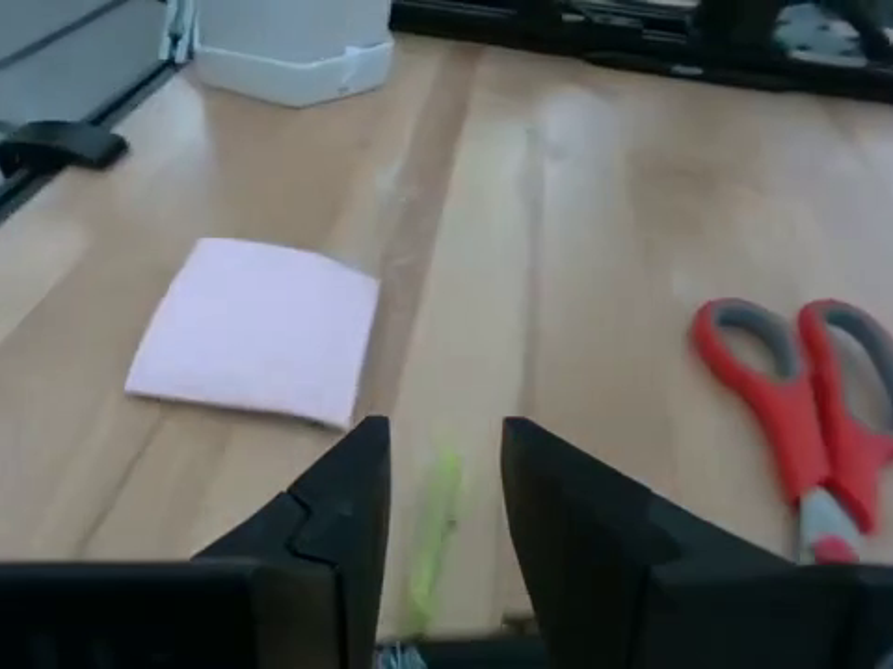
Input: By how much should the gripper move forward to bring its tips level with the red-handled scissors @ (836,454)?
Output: Around 0.070 m to go.
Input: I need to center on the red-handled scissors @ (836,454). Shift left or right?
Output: Right for the red-handled scissors @ (836,454).
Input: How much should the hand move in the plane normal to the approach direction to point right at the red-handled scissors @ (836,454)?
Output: Shift 0.133 m to the right and 0.046 m down.
